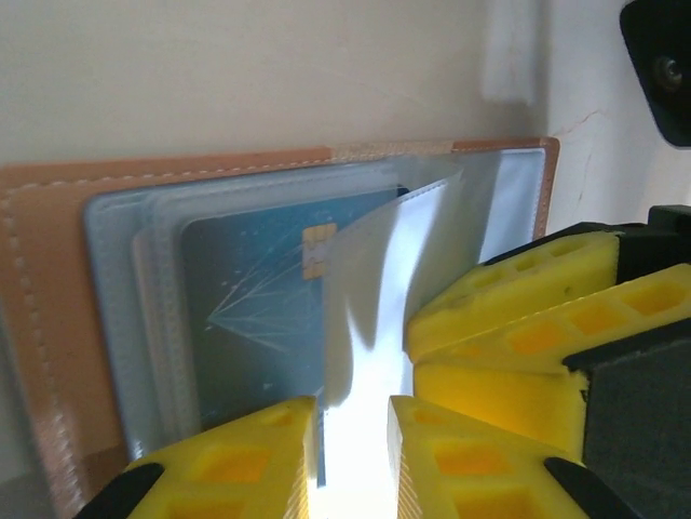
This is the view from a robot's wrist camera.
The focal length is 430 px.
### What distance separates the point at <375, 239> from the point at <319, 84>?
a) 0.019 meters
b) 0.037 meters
b

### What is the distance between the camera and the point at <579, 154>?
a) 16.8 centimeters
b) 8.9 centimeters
a

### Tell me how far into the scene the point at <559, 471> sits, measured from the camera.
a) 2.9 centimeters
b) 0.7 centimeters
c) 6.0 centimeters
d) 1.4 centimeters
c

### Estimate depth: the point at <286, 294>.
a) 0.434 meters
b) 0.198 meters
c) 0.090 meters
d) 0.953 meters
c

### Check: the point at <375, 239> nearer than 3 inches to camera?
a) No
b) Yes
a

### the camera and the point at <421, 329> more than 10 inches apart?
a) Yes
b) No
b

